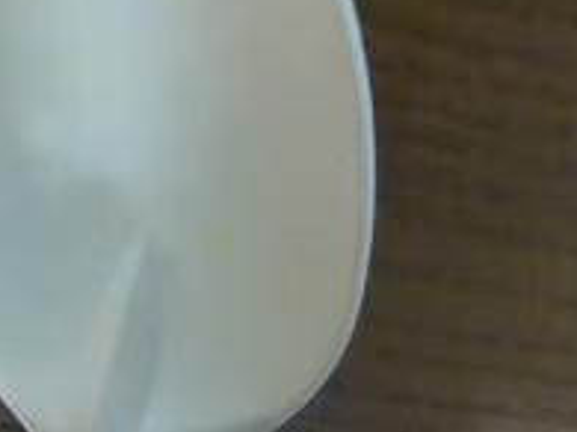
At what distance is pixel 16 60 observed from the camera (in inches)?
2.75

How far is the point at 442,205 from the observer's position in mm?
87

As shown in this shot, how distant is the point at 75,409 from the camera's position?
8.3 cm

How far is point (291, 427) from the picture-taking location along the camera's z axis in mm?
95

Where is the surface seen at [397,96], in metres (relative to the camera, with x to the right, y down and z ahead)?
(0.009, -0.010, 0.082)

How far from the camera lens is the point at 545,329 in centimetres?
9.5

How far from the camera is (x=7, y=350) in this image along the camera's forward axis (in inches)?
3.14

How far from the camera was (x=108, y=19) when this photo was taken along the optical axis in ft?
0.227

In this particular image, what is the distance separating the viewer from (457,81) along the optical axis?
0.082 metres

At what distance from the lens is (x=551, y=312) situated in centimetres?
9.4

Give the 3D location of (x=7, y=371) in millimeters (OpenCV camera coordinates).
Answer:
(-24, 13, 81)

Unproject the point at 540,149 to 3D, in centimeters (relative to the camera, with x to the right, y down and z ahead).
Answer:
(2.1, -0.6, 8.7)
